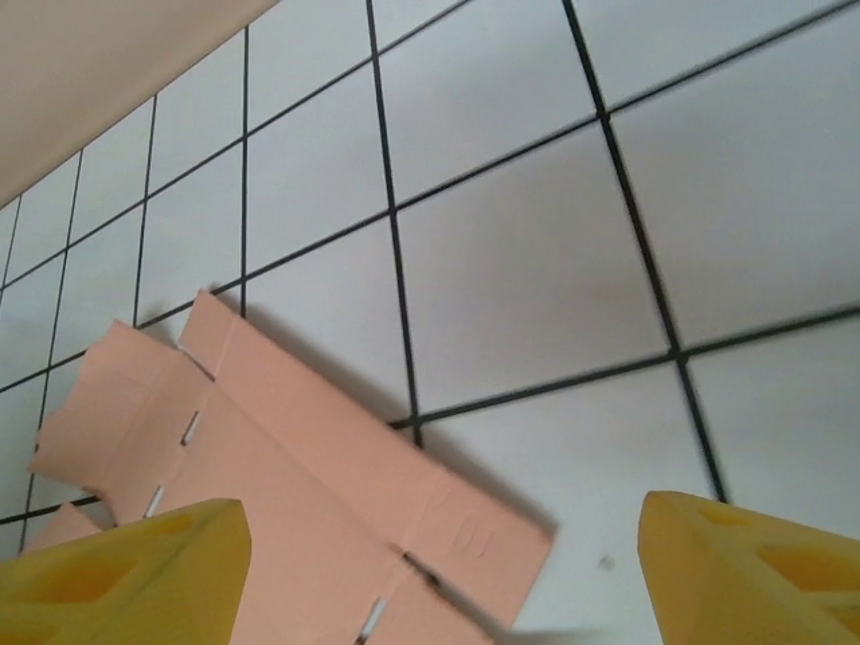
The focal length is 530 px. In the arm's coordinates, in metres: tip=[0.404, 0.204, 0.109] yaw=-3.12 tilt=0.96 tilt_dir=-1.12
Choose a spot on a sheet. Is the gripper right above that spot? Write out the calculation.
Sheet: at (323, 470)
Where the gripper would land: (593, 526)
Error right in the picture: about -0.112 m
Error up in the picture: about 0.025 m
Picture right, in the arm's axes = (cos(yaw), sin(yaw)) = (cos(-3.12), sin(-3.12)) = (-1.000, -0.022)
Picture up, in the arm's axes = (-sin(yaw), cos(yaw)) = (0.022, -1.000)
Move = error right * picture right + error up * picture up = -0.112 * (-1.000, -0.022) + 0.025 * (0.022, -1.000) = (0.113, -0.023) m
Goal = tip + move = (0.404, 0.204) + (0.113, -0.023) = (0.517, 0.181) m
Length of the move = sqrt(0.113^2 + (-0.023)^2) = 0.115 m
Lined up (within 0.02 m)? 0.115 >= 0.02, so no
